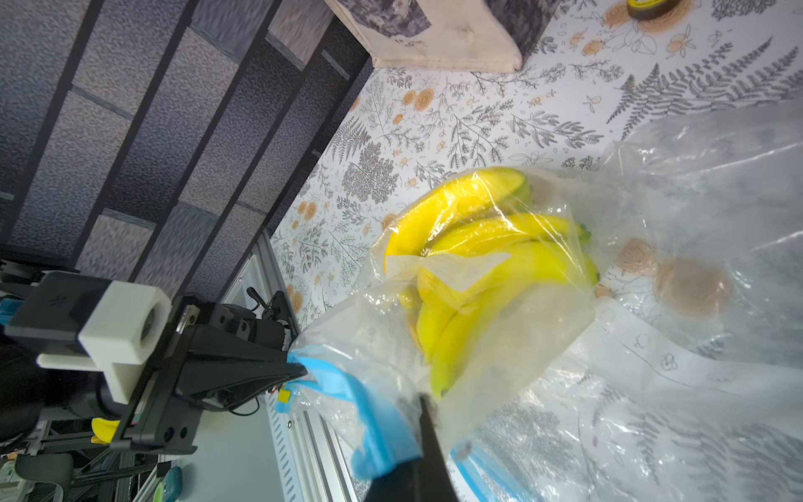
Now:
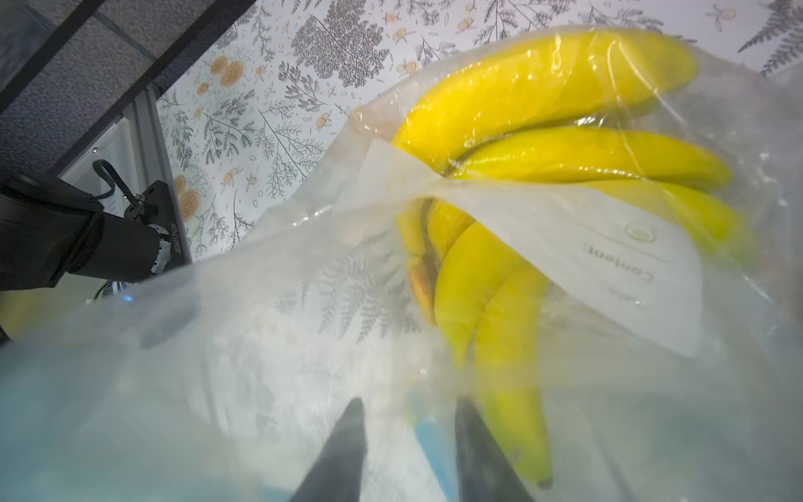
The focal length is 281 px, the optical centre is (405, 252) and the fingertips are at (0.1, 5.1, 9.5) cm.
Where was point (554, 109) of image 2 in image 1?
[465, 214]
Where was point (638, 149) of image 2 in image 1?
[514, 224]
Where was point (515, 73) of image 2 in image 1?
[440, 201]
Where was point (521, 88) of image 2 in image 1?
[445, 208]
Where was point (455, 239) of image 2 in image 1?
[430, 290]
